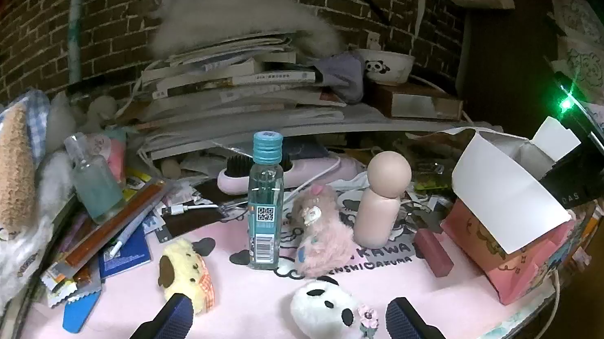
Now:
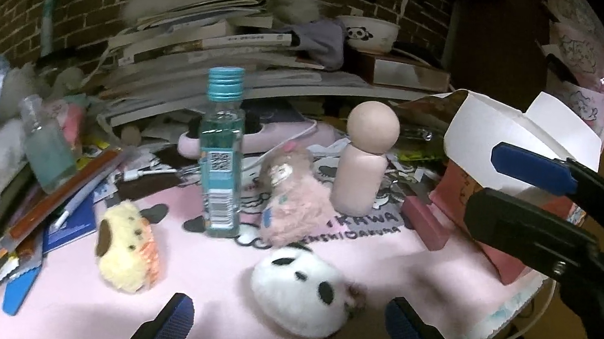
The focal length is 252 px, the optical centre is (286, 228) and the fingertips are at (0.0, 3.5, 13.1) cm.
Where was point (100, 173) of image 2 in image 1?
[147, 206]
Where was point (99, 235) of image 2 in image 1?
[160, 268]
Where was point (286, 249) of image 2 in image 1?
[317, 282]
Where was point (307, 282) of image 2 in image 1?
[334, 309]
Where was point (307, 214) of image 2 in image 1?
[334, 254]
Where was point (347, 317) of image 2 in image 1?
[362, 335]
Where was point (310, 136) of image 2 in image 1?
[335, 172]
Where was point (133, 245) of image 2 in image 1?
[193, 278]
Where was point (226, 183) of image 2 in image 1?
[269, 230]
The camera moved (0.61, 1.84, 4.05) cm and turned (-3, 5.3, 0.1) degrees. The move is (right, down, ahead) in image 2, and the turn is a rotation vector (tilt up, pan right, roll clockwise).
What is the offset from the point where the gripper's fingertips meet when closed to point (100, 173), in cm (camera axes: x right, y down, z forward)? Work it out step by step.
Same point in image 1: (147, 206)
Lens distortion: too large to triangulate
Depth by eye: about 20.2 cm
Right of the camera: about -19.2 cm
Down from the camera: about -5.7 cm
Offset = (right, down, depth) - fingertips = (-19.2, -5.7, 20.2) - (0.0, 3.5, 13.1) = (-19.2, -9.2, 7.1) cm
Between the fingers? no
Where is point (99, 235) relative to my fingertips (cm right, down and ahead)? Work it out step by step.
Same point in image 1: (160, 268)
Lens distortion: too large to triangulate
Depth by eye: about 13.1 cm
Right of the camera: about -12.2 cm
Down from the camera: about 0.4 cm
Offset = (right, down, depth) - fingertips = (-12.2, 0.4, 13.1) - (0.0, 3.5, 13.1) = (-12.2, -3.1, 0.0) cm
Between the fingers? no
